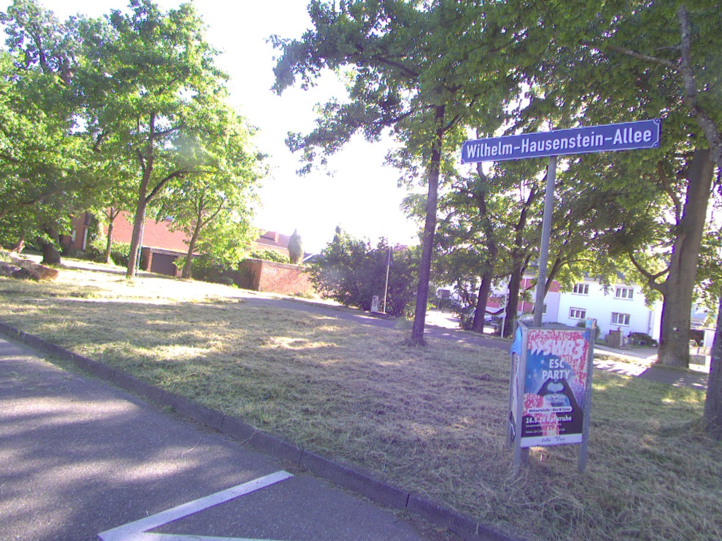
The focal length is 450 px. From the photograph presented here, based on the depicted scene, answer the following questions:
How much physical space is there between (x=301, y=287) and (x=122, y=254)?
15755mm

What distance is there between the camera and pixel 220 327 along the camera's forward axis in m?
9.49

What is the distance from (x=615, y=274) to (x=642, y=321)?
27.5 metres

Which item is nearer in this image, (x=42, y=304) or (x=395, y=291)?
(x=42, y=304)

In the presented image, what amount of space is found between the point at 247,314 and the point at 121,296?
4.14 metres

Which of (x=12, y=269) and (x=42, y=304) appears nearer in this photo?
(x=42, y=304)

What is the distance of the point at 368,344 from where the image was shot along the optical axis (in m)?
9.60

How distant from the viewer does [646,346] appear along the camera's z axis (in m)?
39.6

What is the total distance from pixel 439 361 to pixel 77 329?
20.2 ft

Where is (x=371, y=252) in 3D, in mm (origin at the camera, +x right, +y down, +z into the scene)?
(583, -922, 24367)

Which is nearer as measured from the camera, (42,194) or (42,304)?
(42,304)

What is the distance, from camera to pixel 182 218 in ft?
102

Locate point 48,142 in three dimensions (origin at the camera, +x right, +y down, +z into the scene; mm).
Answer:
(-12587, -4949, 18795)

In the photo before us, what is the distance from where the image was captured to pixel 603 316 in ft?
151

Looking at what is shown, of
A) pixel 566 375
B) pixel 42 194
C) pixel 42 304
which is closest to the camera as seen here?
pixel 566 375

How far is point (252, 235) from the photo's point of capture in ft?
107

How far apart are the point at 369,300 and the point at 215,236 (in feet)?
48.4

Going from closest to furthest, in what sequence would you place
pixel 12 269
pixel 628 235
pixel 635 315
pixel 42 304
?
1. pixel 42 304
2. pixel 12 269
3. pixel 628 235
4. pixel 635 315

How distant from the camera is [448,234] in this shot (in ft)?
84.9

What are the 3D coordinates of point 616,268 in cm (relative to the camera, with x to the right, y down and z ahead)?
(1235, -11, 2094)

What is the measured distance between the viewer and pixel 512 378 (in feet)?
24.4

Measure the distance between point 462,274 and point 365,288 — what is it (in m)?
4.74

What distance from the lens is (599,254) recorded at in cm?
1947
